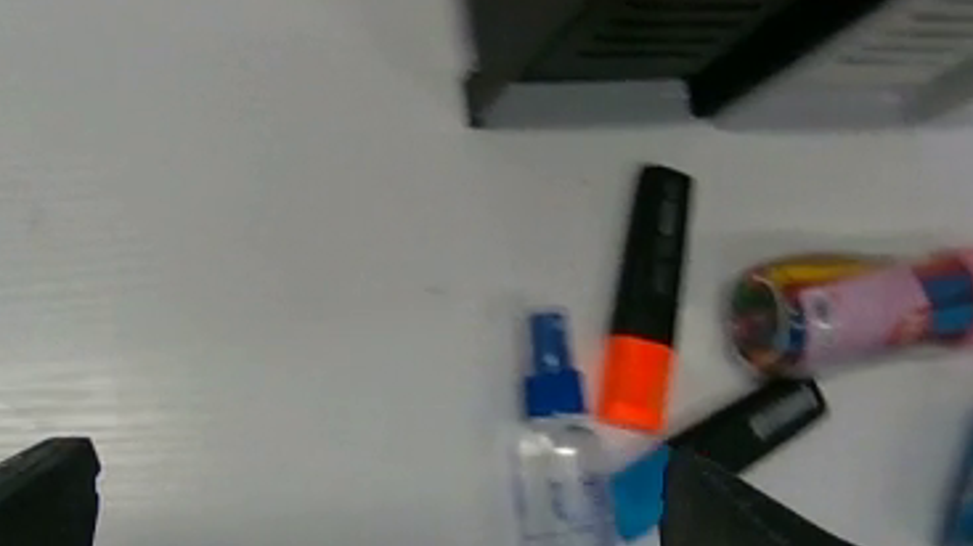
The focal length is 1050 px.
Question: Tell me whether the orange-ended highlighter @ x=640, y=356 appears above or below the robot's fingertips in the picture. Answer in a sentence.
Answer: The orange-ended highlighter @ x=640, y=356 appears above the robot's fingertips in the picture.

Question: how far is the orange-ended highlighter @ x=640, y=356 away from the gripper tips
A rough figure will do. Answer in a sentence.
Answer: From the fingertips, the distance to the orange-ended highlighter @ x=640, y=356 comes to 26 cm.

